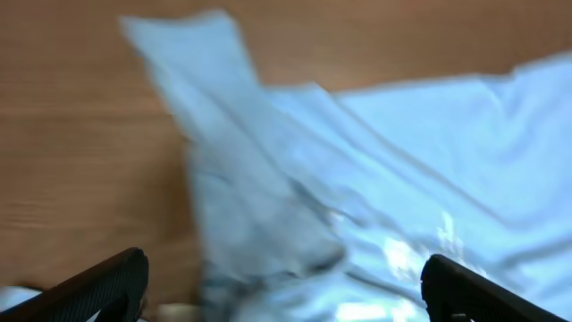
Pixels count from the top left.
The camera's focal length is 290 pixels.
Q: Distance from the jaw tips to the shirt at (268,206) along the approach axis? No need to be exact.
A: Approx. 12 centimetres.
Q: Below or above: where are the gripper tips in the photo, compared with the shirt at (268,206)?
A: The gripper tips appear below the shirt at (268,206) in the photo.
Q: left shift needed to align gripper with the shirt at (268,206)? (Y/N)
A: Y.
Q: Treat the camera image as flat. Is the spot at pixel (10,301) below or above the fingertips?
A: The spot at pixel (10,301) appears below the fingertips in the camera image.
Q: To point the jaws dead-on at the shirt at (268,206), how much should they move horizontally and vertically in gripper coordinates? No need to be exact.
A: Left: 1 centimetre; down: 6 centimetres.
